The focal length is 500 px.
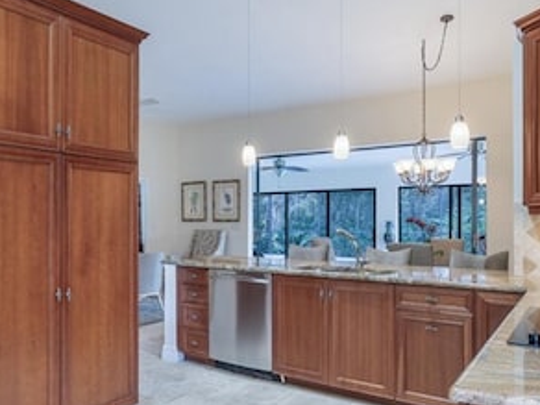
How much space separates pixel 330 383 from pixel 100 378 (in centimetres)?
166

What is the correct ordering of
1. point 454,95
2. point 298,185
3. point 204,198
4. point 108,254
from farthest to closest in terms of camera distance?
1. point 298,185
2. point 204,198
3. point 454,95
4. point 108,254

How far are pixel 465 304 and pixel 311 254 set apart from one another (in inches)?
102

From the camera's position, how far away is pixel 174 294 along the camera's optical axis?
4423mm

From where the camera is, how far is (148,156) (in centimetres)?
854

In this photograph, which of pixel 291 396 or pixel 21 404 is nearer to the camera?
pixel 21 404

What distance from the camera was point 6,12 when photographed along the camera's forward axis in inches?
89.9

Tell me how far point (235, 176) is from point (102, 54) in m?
5.64

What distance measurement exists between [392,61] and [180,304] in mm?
3629

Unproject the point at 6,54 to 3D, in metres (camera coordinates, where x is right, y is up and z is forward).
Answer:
(-1.31, 0.73, 2.29)

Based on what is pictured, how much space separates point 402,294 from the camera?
3.45m

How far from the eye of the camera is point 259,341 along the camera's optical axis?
13.0ft

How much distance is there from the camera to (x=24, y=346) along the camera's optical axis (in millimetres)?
2389

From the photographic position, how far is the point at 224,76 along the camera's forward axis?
6.40 m

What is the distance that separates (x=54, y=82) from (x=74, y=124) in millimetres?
255

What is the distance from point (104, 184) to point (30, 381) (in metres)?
1.16

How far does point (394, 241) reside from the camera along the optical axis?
962 centimetres

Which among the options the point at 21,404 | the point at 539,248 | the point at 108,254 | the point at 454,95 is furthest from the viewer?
the point at 454,95

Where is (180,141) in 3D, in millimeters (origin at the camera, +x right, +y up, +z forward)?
(-1726, 1135, 9150)

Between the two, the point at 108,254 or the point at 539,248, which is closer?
the point at 108,254

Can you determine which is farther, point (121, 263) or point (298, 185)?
point (298, 185)

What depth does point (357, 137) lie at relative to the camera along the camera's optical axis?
7403 mm

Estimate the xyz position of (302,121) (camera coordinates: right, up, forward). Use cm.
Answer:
(42, 125, 790)
